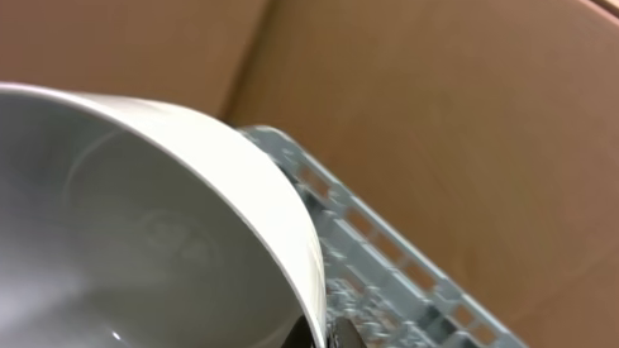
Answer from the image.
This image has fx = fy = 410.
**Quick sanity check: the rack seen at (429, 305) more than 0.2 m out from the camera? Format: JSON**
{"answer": true}

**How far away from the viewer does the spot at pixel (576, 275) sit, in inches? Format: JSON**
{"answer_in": 18.9}

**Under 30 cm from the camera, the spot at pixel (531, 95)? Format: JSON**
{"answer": false}

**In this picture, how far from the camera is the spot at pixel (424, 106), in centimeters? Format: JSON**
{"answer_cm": 52.2}

